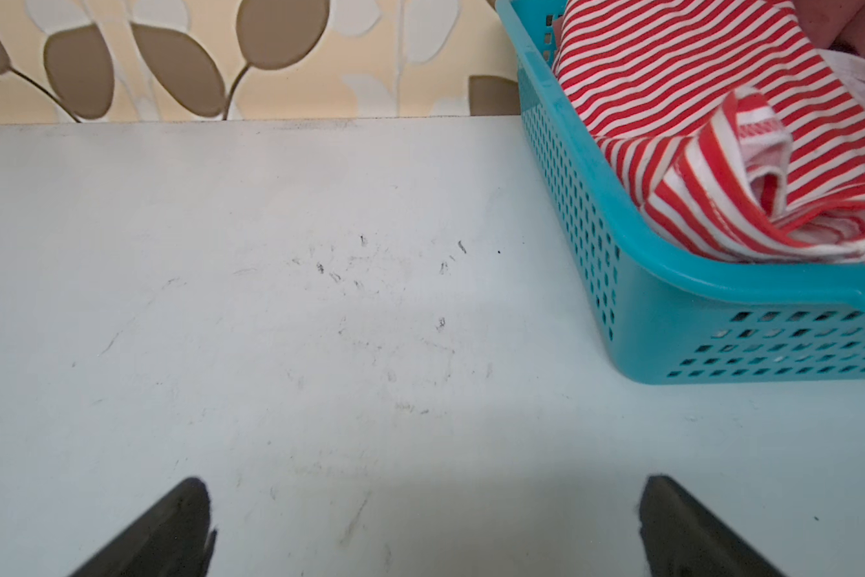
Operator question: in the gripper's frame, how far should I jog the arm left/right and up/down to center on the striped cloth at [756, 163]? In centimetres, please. It's 11.1 centimetres right and 4.9 centimetres up in the gripper's frame.
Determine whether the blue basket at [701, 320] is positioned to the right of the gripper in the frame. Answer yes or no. yes
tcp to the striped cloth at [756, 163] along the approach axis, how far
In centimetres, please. 7.7 centimetres from the fingertips.
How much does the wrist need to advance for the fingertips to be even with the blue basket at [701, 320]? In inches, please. Estimated 3.1 inches.
